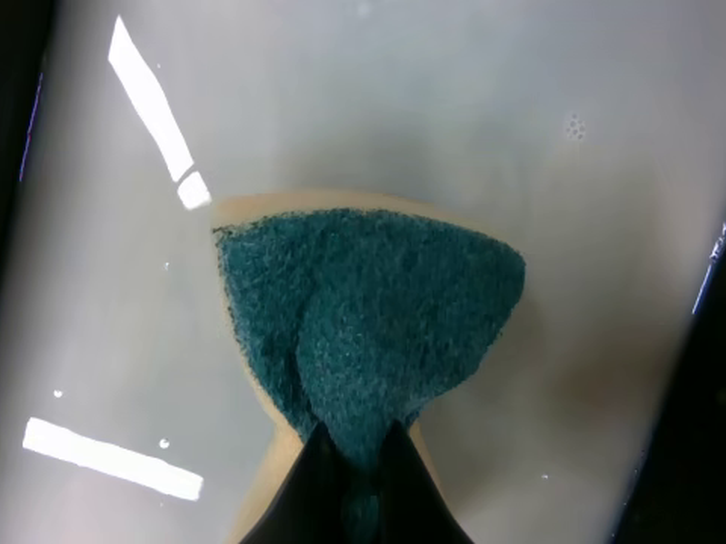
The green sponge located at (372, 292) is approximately 5.3 cm in width.
